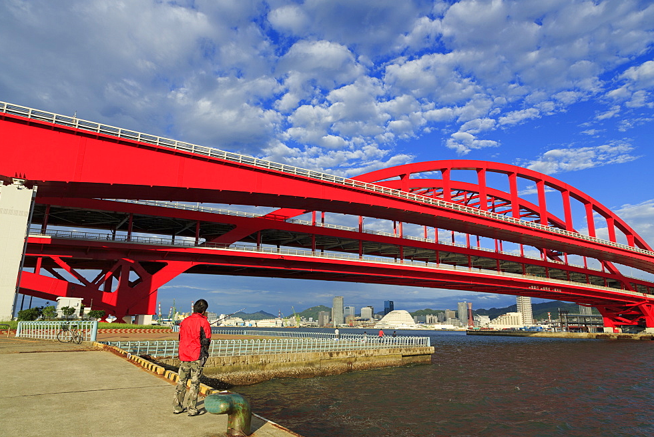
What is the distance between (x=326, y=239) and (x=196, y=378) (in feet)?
167

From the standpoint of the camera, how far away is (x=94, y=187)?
29222 millimetres

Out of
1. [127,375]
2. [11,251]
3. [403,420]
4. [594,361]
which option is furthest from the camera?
[594,361]

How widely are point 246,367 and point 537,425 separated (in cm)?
1426

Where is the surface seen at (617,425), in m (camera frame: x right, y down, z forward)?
(11.02, 7.87, 14.78)

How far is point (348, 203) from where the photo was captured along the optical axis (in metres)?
40.6

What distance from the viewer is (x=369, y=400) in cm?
1794

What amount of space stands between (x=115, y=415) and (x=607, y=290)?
80688 mm

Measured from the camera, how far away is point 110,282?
40.3 metres

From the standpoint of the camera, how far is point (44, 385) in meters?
9.02

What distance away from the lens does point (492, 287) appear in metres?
63.1

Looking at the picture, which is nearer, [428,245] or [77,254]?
[77,254]

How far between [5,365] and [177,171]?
21.3 metres

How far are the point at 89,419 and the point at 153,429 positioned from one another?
136cm

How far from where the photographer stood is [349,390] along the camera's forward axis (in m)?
20.2

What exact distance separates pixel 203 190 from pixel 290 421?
22.4 metres

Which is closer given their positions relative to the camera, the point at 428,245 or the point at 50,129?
the point at 50,129

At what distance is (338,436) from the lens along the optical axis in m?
12.4

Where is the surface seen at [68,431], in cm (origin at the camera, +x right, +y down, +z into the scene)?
(-395, 325, 592)

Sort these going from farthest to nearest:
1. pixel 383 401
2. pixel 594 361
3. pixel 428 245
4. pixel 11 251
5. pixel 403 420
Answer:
pixel 428 245, pixel 594 361, pixel 11 251, pixel 383 401, pixel 403 420

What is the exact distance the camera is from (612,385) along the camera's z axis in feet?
76.3

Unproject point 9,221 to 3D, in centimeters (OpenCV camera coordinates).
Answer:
(-2138, 18, 2606)

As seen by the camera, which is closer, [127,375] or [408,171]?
[127,375]
